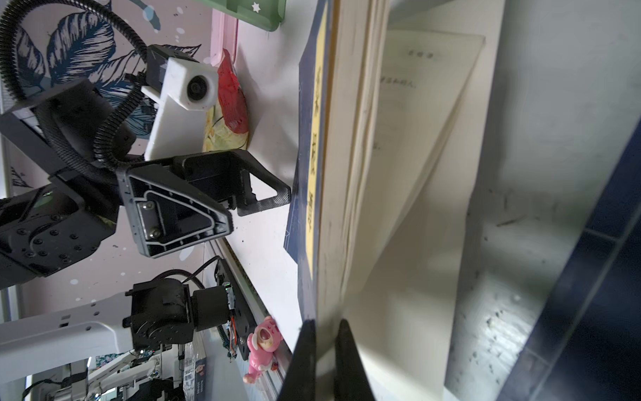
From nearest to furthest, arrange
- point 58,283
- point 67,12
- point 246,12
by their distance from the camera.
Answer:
point 246,12 → point 67,12 → point 58,283

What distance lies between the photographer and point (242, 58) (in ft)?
1.359

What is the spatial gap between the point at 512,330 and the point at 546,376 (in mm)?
17

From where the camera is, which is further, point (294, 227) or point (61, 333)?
point (61, 333)

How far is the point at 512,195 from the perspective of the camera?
3.97 inches

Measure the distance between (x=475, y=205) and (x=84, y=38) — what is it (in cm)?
71.7

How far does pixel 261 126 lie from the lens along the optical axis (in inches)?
13.61

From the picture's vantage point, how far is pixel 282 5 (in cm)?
27.9

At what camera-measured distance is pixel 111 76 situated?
50.9cm

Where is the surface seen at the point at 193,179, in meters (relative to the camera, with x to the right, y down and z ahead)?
(-0.115, -0.018, 0.217)

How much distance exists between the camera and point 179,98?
7.30 inches

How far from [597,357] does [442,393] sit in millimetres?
74

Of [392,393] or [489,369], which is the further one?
[392,393]

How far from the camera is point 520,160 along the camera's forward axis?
0.098m

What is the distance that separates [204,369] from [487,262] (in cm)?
79.7

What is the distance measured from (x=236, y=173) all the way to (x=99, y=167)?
0.396 feet

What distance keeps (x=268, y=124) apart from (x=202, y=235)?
0.189 m

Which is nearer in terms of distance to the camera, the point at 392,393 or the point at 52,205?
the point at 392,393

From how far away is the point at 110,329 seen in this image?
0.318 metres

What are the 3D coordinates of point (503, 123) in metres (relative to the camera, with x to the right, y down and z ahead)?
(0.080, -0.031, 0.101)

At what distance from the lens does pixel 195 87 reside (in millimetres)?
197

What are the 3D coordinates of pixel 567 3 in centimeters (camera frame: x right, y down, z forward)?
(9.1, -6.8, 8.5)

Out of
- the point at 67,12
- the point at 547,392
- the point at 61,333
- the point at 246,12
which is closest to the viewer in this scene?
the point at 547,392
